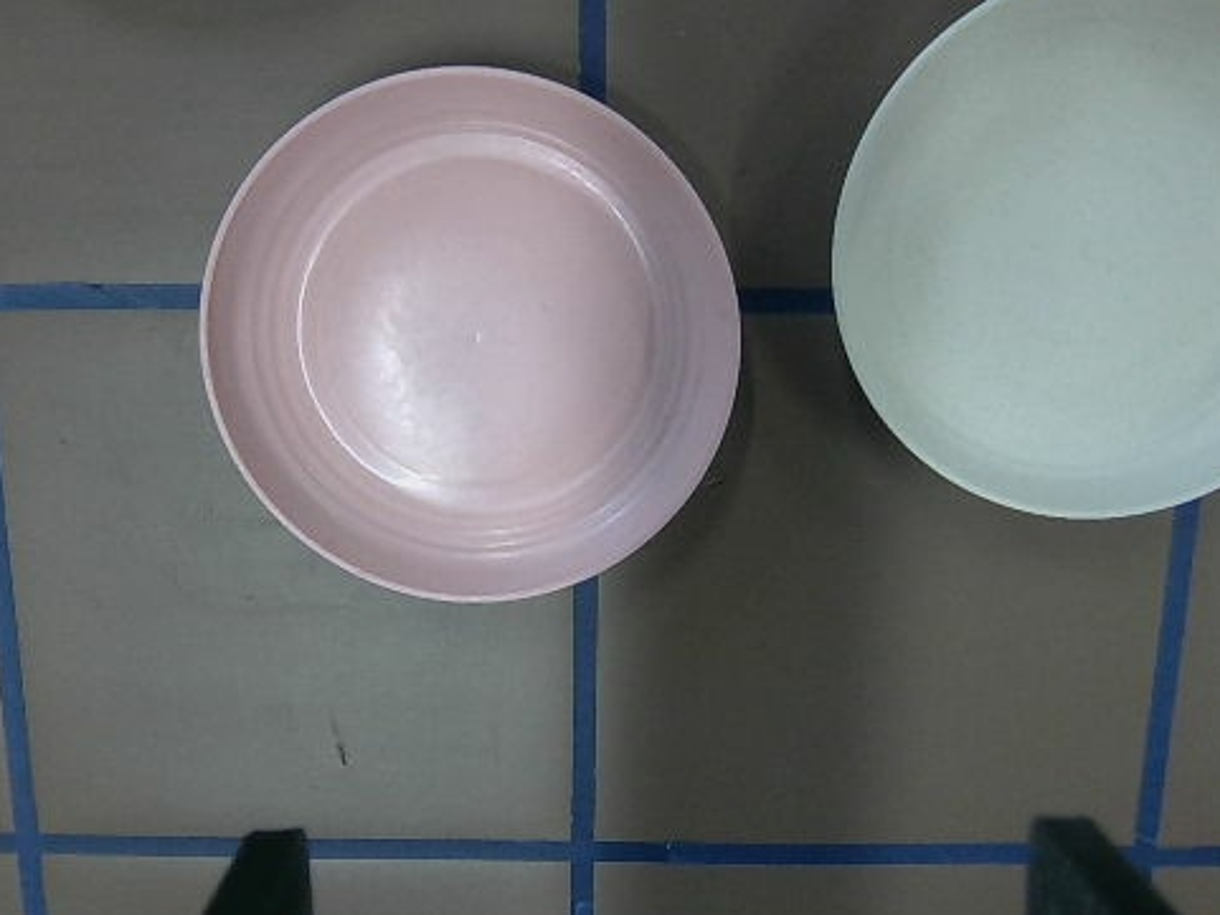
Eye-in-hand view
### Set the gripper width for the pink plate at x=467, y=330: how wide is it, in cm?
20.2cm

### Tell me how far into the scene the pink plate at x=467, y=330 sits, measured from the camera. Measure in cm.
45.8cm

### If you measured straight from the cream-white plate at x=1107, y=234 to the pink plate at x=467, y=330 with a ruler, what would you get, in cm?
24.4cm

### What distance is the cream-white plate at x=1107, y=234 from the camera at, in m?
0.441m

